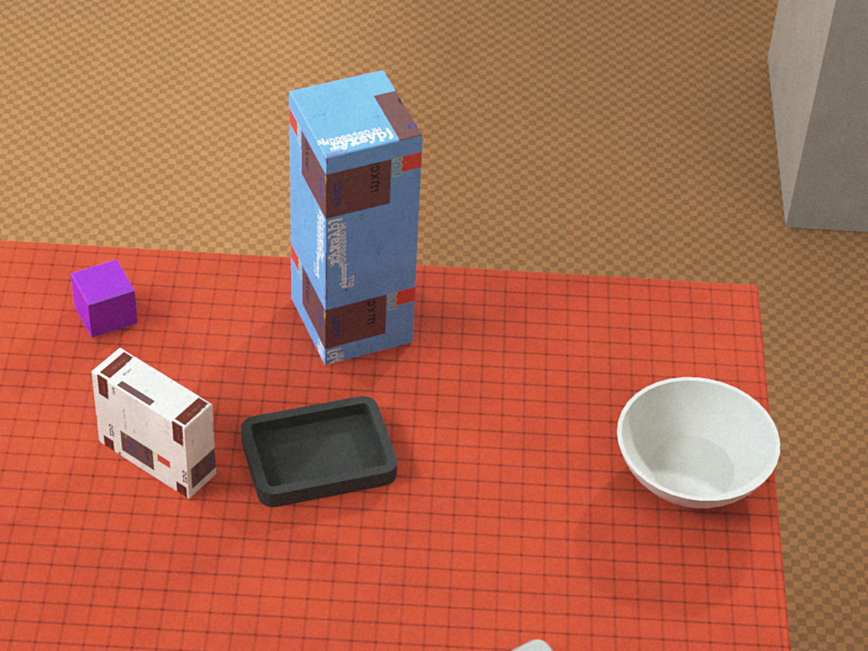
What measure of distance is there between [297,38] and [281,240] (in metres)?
0.41

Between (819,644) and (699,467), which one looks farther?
(819,644)

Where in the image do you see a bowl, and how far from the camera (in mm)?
[698,442], 1516 mm

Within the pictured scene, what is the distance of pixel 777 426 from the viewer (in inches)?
99.10

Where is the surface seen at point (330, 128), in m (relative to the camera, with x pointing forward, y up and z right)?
(1.432, 0.134, -0.070)

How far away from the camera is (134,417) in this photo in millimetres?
1445

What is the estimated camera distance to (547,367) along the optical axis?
5.140 ft

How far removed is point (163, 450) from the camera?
1447 millimetres

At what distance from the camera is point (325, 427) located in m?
1.51

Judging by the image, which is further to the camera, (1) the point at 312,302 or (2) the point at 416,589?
(1) the point at 312,302

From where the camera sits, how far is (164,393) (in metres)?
1.43

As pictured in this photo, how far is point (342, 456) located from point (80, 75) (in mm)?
1545

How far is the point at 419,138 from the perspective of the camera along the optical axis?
1432 millimetres

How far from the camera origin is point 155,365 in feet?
5.09

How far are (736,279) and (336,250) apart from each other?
1293 mm

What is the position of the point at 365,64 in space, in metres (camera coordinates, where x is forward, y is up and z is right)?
(2.958, 0.367, -0.096)

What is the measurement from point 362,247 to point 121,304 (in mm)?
199

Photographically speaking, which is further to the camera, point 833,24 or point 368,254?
point 833,24
